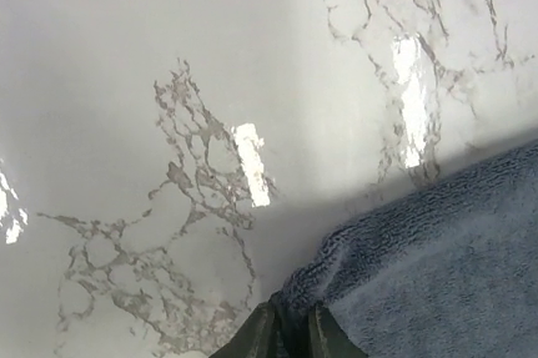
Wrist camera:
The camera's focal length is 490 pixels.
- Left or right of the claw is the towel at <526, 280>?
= right
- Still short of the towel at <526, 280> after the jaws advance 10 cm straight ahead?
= Nope.
